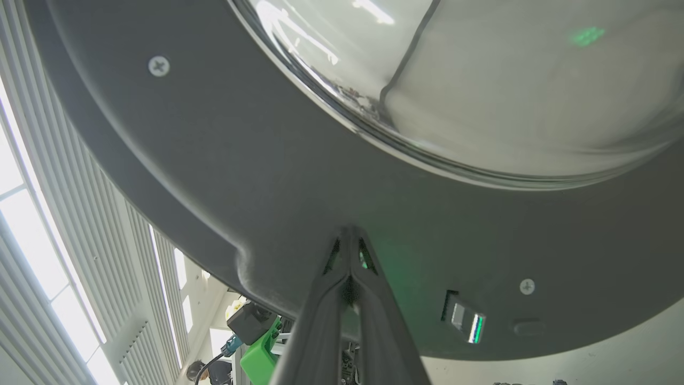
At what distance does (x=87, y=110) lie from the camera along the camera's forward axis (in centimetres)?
9.6

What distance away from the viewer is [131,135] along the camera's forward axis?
0.326 feet

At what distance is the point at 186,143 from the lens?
10.2 centimetres

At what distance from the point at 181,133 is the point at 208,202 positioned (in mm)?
29

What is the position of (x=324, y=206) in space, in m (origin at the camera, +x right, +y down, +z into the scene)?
(-0.007, 0.006, 0.116)

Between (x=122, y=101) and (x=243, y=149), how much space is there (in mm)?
48

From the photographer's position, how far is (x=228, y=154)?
105 millimetres

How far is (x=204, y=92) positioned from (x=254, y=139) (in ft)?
0.085

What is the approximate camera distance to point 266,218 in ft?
0.361

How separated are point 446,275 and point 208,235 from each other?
4.10 inches

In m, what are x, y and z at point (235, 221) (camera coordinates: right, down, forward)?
(-0.043, 0.012, 0.108)

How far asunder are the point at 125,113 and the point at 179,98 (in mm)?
21

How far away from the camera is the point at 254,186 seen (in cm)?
10.9

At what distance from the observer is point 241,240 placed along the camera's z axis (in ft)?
0.351

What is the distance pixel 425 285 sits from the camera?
0.118 metres

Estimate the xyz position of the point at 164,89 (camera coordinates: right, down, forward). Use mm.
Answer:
(-68, -40, 99)

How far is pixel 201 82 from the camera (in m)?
0.102
